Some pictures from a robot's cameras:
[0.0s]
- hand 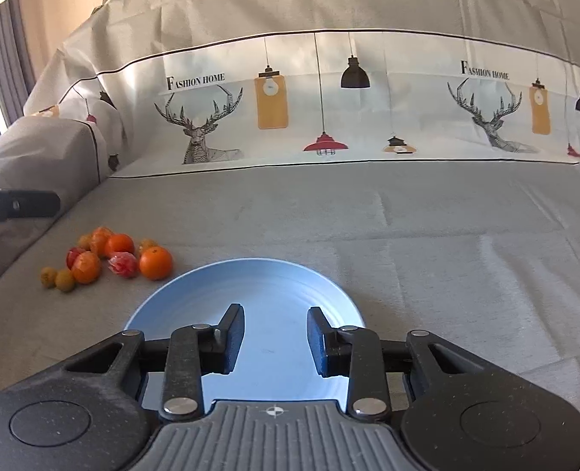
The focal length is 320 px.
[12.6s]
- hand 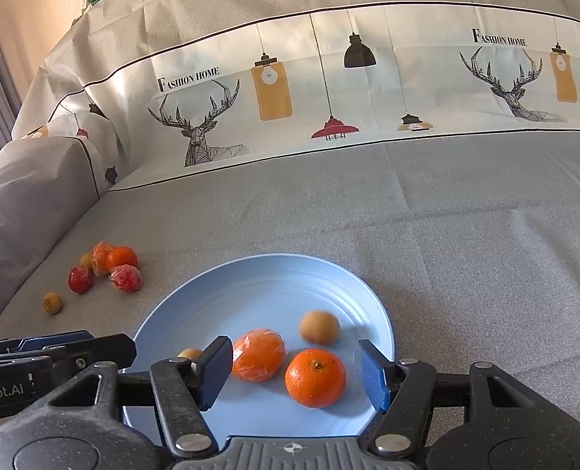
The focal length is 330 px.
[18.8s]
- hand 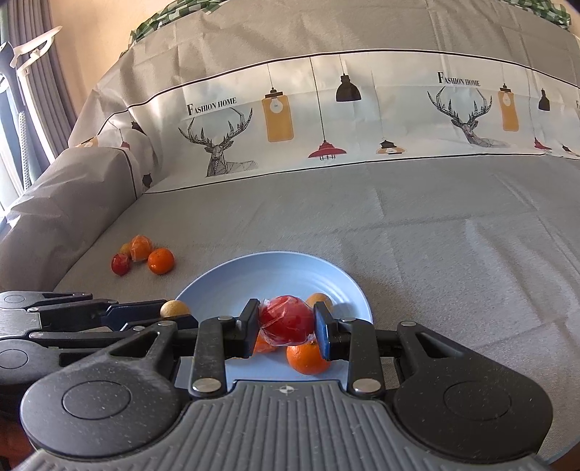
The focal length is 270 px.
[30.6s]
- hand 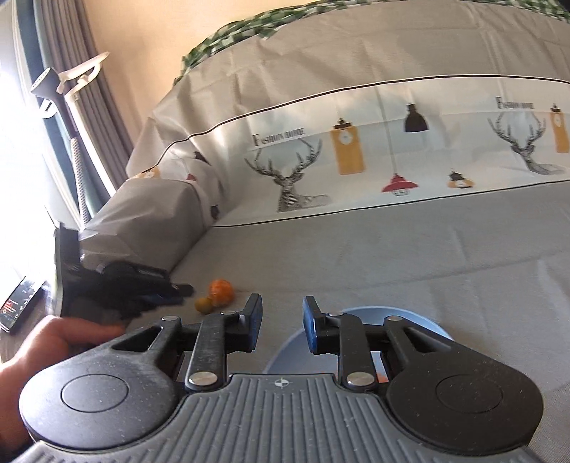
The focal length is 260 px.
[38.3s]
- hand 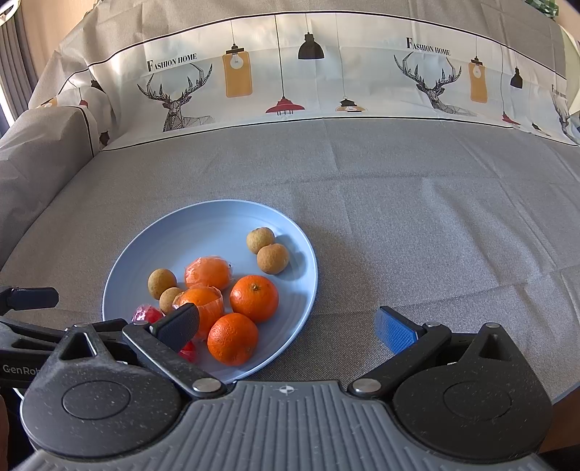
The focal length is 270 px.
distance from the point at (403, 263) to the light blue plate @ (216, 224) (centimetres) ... 19.5
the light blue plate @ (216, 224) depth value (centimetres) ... 28.9
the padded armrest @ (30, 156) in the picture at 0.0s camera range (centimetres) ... 36.5
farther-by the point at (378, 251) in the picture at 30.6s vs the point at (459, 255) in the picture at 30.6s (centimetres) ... 7.2
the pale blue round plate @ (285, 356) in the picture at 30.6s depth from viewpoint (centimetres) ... 26.3
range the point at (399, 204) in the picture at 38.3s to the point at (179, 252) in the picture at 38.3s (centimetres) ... 25.6
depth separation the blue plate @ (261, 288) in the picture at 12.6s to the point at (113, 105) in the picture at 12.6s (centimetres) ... 31.2
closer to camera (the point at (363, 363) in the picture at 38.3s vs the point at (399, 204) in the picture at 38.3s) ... point at (363, 363) in the picture at 38.3s
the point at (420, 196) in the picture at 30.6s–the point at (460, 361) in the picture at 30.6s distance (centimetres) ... 48.8
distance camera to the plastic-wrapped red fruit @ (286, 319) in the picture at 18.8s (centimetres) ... 12.6
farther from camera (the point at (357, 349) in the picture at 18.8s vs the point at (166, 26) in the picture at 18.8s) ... point at (166, 26) in the picture at 18.8s
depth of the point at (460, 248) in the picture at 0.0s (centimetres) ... 33.1
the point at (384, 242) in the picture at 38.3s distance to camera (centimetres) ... 26.5
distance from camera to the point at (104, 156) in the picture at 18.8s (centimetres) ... 45.5
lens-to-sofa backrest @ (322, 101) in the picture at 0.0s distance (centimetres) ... 58.6
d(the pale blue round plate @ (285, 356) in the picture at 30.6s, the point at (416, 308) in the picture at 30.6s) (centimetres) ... 16.3
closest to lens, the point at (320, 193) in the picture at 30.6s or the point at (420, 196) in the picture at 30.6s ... point at (420, 196) in the picture at 30.6s
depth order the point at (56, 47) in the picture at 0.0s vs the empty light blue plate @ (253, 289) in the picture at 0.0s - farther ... point at (56, 47) in the picture at 0.0s
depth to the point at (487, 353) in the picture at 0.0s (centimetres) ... 22.1
